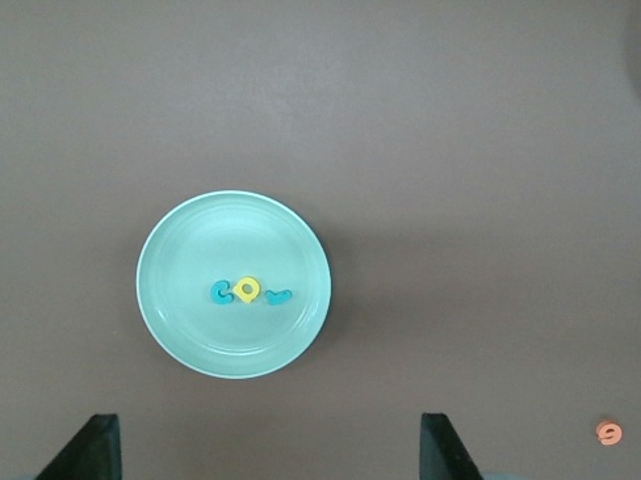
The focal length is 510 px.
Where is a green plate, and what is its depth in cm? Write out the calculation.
Position in the image: (227, 236)
Edge pixels: (137, 285), (330, 285)
Apparent size = 330 - 137 = 193 px
Real size ≈ 19.7 cm
Distance = focal length × real size / apparent size = 510 × 19.7 / 193 = 52.1 cm
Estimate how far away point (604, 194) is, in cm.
53.1
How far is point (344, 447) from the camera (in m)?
0.573
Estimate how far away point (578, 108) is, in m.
0.518
